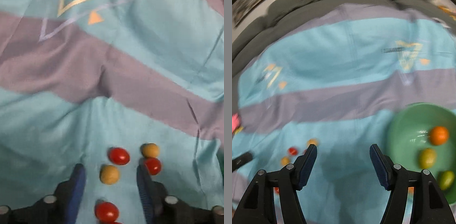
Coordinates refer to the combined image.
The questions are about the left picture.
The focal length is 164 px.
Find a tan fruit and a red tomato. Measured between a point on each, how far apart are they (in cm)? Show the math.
Tan fruit: pixel (109, 173), depth: about 19.9 cm
Red tomato: pixel (152, 166), depth: about 23.5 cm
Offset across the image: about 6.3 cm
Depth offset = 23.5 - 19.9 = 3.6 cm
Straight-line distance = sqrt(offset across the image^2 + depth offset^2) = sqrt(6.3^2 + 3.6^2) = 7.3 cm
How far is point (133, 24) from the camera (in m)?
0.307
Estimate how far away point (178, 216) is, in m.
0.063
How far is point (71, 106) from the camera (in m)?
0.265
